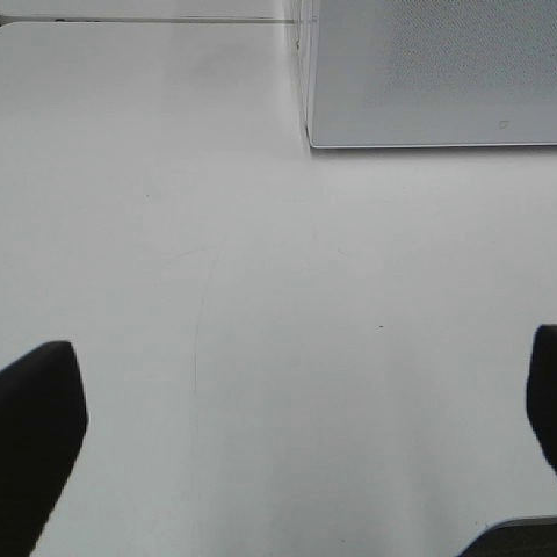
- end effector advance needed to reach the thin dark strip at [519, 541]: 140mm
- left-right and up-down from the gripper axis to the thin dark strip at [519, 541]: 119mm right and 191mm down
